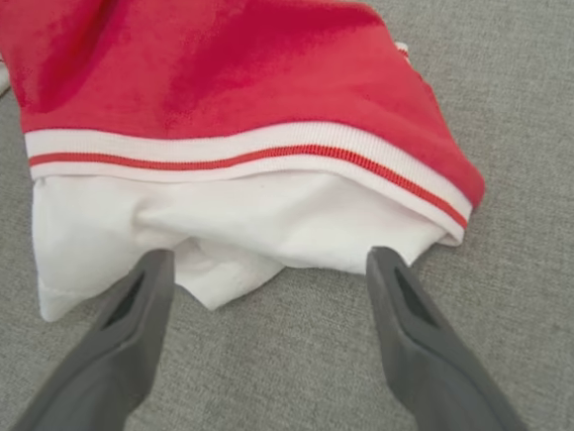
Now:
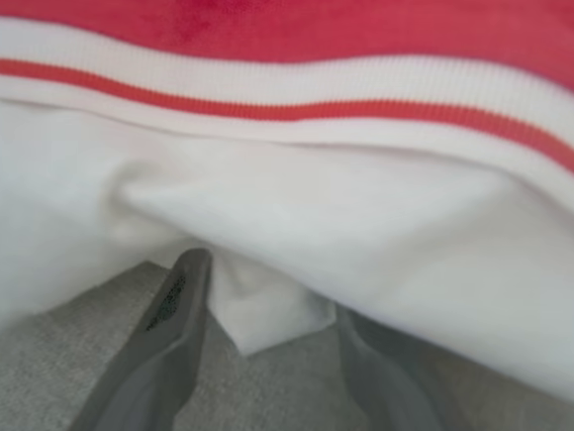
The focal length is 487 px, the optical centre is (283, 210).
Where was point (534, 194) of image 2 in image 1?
[350, 184]
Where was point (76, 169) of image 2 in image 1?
[110, 206]
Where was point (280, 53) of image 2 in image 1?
[219, 131]
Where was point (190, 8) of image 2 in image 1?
[165, 112]
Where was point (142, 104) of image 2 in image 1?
[142, 169]
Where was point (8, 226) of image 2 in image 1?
[73, 243]
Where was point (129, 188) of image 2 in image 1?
[142, 214]
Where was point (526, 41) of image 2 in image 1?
[342, 109]
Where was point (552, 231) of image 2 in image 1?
[363, 201]
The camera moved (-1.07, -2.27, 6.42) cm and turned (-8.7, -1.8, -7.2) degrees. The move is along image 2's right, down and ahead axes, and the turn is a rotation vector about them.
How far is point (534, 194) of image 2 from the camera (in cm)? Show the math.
Match in image 1: (350, 184)
Lens distortion: small
With the camera's turn undone = (350, 184) rotated by (8.7, 1.8, 7.2) degrees = (375, 118)
Disparity in x = 375 - 534 = -159 px
Pixels from centre = 375 - 283 = 92 px
Depth = (focal length · move right - pixels from centre · move ahead) / disparity = (487 · (-1.07) - 92 · 6.42) / (-159) = (-521.09 - 590.64) / (-159) = -1111.73 / (-159) = 7.0 cm
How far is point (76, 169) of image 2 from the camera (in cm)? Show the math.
Match in image 1: (110, 206)
Lens distortion: small
With the camera's turn undone = (110, 206) rotated by (8.7, 1.8, 7.2) degrees = (131, 111)
Disparity in y = 111 - 169 = -58 px
Pixels from centre = 111 - 210 = -99 px
Depth = (focal length · move down - pixels from centre · move ahead) / disparity = (487 · (-2.27) - (-99) · 6.42) / (-58) = (-1105.49 - (-635.58)) / (-58) = -469.91 / (-58) = 8.1 cm
